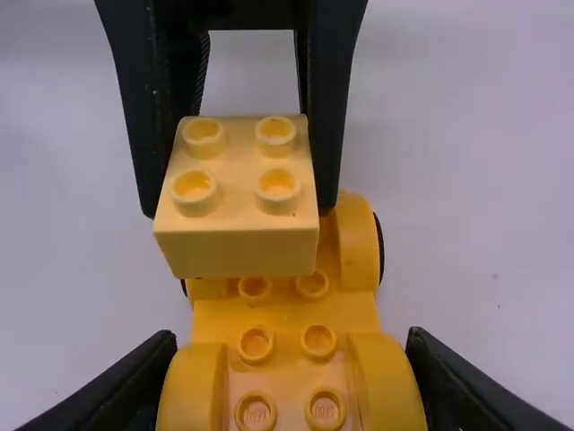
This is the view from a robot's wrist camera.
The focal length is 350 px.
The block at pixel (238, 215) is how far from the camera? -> Around 7.3 cm
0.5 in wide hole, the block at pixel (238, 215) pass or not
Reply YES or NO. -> NO
